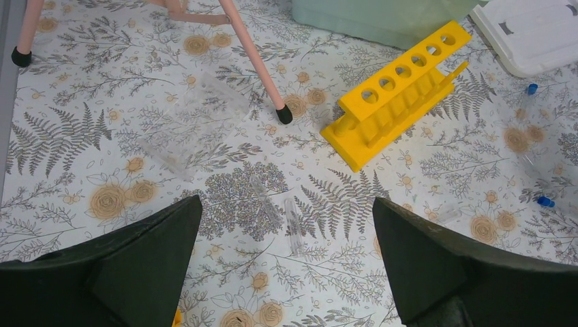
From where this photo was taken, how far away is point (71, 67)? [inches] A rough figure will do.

16 in

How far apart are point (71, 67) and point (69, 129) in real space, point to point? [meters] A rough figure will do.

0.10 m

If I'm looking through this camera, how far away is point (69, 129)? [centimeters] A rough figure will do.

39 cm

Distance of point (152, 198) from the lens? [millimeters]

370 mm

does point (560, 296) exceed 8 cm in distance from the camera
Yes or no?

no

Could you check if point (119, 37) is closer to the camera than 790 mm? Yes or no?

yes

